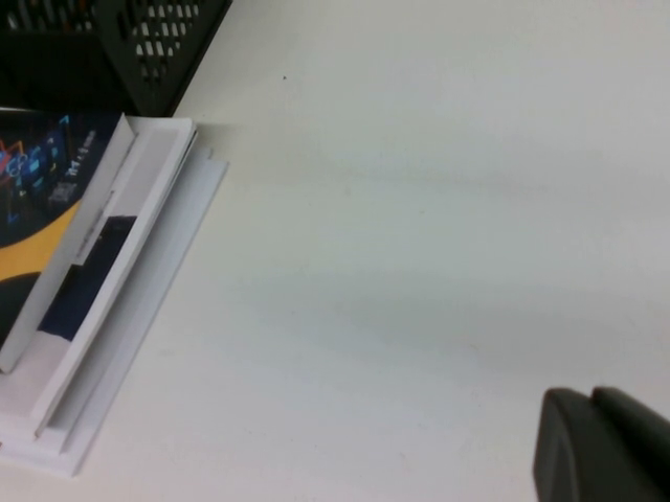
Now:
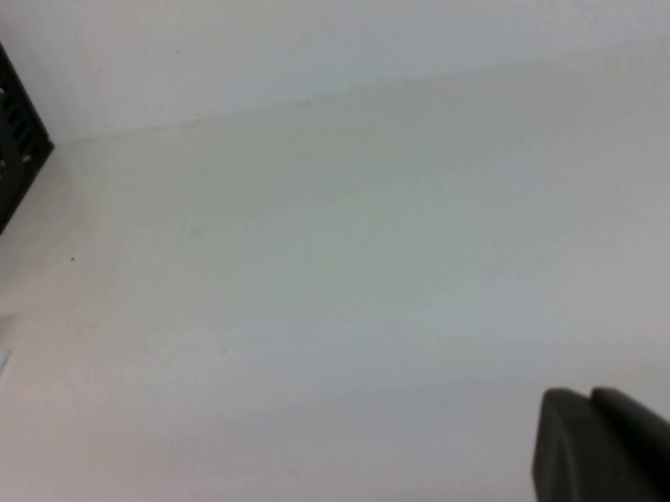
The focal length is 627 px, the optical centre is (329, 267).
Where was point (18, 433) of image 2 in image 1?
[237, 247]
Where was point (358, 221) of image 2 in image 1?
[584, 104]
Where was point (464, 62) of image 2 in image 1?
out of view
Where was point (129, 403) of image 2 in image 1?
[333, 245]
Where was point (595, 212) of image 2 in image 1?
out of view
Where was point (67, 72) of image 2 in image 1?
out of view
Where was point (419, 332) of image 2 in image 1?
[625, 248]
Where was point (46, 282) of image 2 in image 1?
[261, 101]
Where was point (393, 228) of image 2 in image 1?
[621, 122]
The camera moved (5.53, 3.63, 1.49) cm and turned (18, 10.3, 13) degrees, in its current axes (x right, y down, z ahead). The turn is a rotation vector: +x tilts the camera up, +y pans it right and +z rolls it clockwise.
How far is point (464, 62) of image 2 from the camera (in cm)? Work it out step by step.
In image 1: out of view, so can't triangulate
Depth by eye ≈ 59.1 cm
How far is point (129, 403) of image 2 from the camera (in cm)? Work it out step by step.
In image 1: (333, 245)
Lens distortion: small
With the camera's turn undone = (333, 245) rotated by (-18, -10.3, -13) degrees = (235, 460)
Shift in x = 235 - 129 = 106 px
Pixels from centre = 235 - 329 = -94 px
Depth = (focal length · move right - pixels from centre · move ahead) / shift = (627 · 5.53 - (-94) · 1.49) / 106 = (3467.31 - (-140.06)) / 106 = 3607.37 / 106 = 34.0 cm
